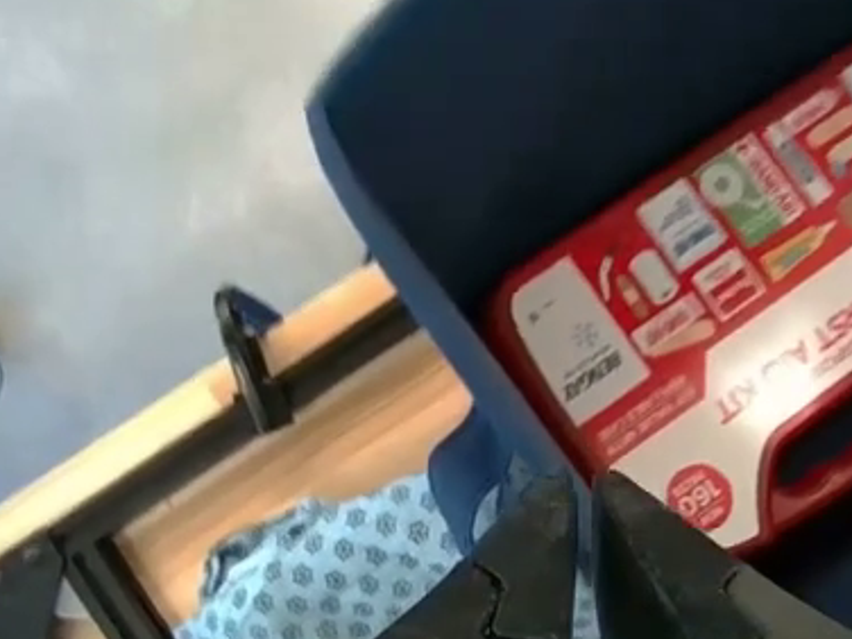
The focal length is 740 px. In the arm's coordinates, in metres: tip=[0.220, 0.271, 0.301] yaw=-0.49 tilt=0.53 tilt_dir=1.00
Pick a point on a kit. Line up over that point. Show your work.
Kit: pixel (769, 307)
Going straight down, the gripper lands at: (527, 513)
Error right in the image ≈ 0.109 m
Error up in the image ≈ 0.091 m
Image right, in the arm's axes = (cos(yaw), sin(yaw)) = (cos(-0.49), sin(-0.49)) = (0.882, -0.471)
Image up, in the arm's axes = (-sin(yaw), cos(yaw)) = (0.471, 0.882)
Move = error right × image right + error up × image up = 0.109 × (0.882, -0.471) + 0.091 × (0.471, 0.882) = (0.139, 0.029) m
New position = tip + move = (0.220, 0.271) + (0.139, 0.029) = (0.359, 0.300) m
Distance to move = √(0.139² + 0.029²) = 0.142 m
Lined up to begin with (within 0.02 m)? 0.142 ≥ 0.02, so no
